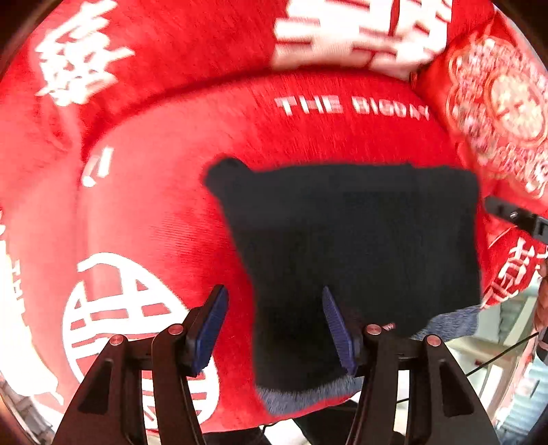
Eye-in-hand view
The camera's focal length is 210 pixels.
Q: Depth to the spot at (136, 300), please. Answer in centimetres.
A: 19.7 cm, roughly.
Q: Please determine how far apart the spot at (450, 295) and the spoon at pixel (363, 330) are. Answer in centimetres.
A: There isn't a spoon in this view.
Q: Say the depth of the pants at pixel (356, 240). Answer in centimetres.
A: Roughly 16.0 cm from the viewpoint.
